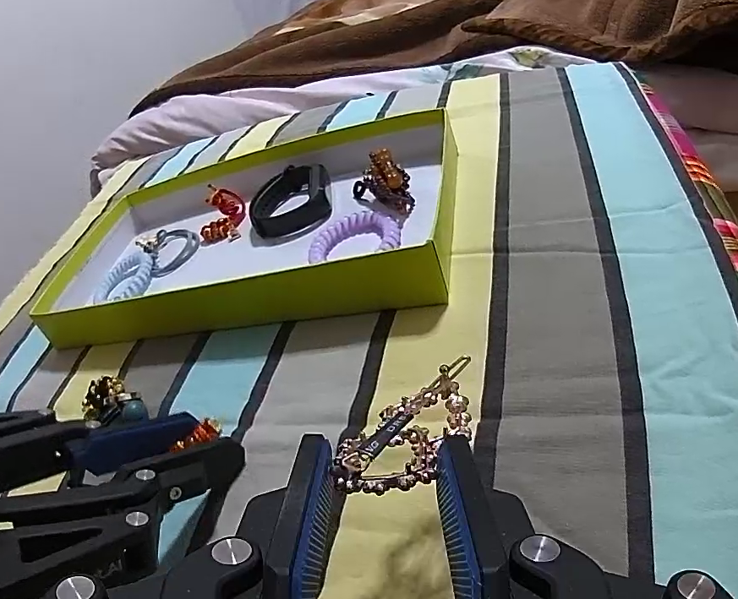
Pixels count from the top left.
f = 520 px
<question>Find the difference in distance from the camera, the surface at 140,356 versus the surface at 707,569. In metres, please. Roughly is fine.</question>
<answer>0.17</answer>
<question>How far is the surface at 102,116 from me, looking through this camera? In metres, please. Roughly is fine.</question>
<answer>1.40</answer>
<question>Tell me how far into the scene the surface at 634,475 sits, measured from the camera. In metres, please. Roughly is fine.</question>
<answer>0.14</answer>
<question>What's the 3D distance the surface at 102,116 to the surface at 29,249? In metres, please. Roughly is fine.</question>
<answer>0.47</answer>
